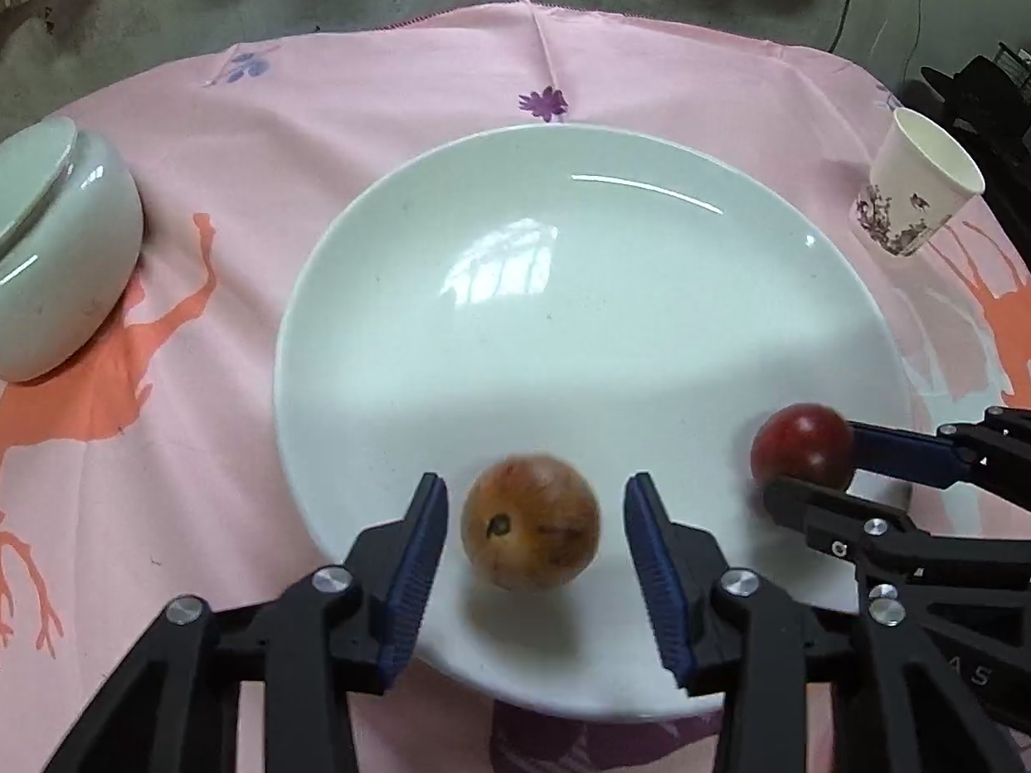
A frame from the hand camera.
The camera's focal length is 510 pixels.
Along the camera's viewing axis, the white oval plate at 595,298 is 22.1 cm out.
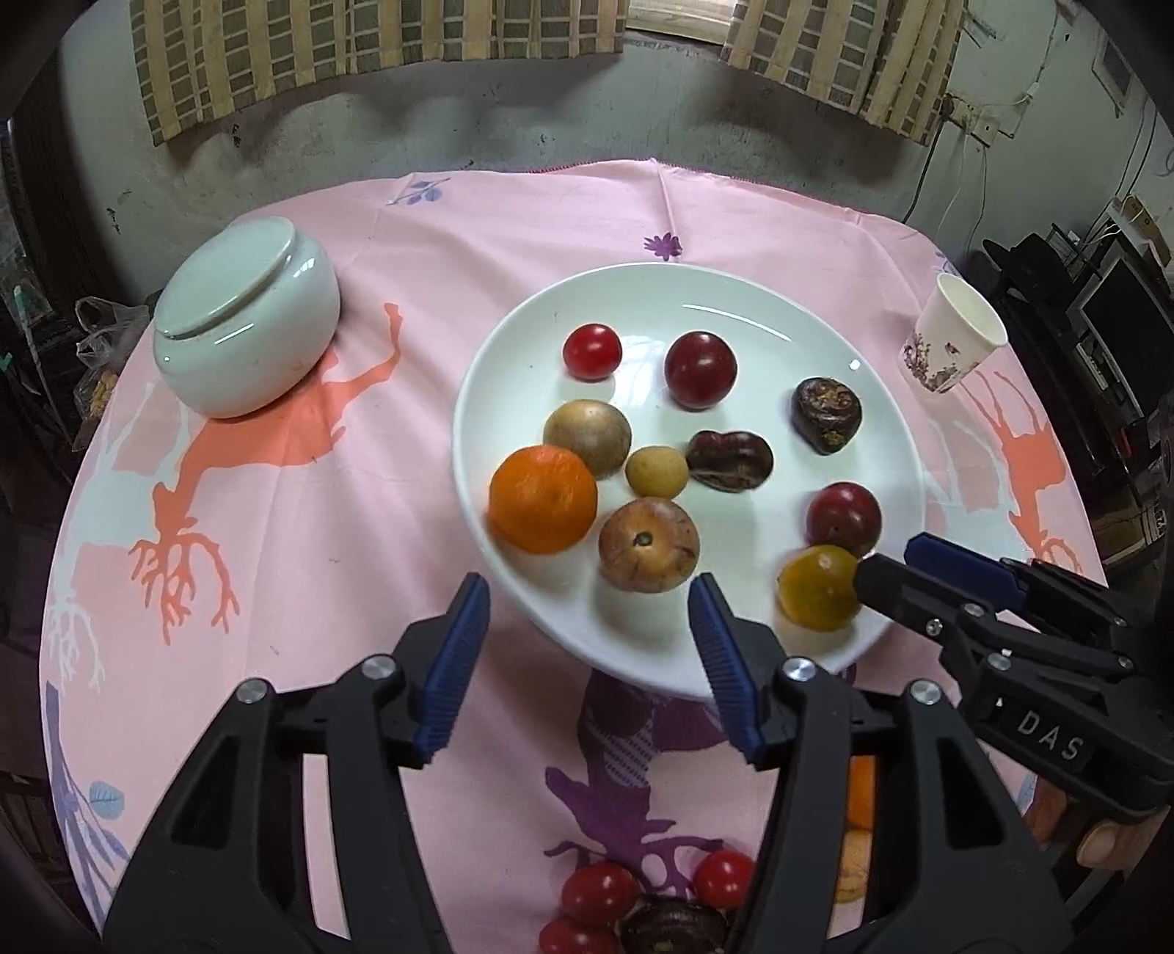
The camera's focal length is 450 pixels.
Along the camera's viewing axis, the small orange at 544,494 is 17.6 cm out.
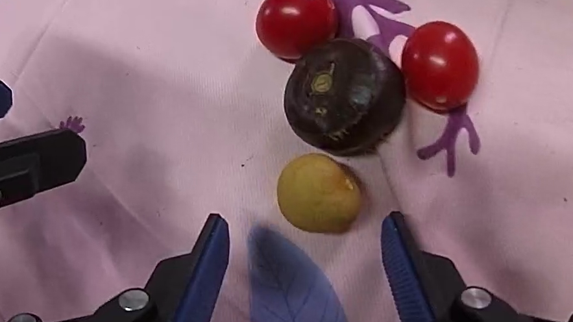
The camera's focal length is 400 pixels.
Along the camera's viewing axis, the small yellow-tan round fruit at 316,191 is 12.2 cm out.
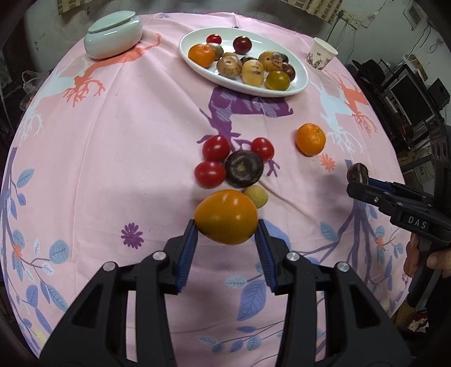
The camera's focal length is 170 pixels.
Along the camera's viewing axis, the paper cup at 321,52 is 29.1 cm out.
